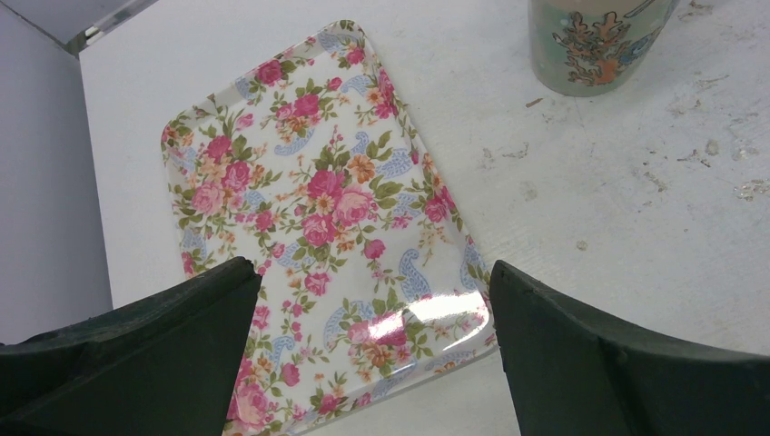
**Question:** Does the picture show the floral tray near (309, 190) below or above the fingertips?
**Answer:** Above.

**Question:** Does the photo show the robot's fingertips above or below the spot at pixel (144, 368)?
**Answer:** Above.

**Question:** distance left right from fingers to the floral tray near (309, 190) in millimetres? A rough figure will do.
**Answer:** 56 to the left

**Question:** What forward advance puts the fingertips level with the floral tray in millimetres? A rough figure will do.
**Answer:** 139

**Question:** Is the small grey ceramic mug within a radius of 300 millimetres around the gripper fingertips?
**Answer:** Yes.

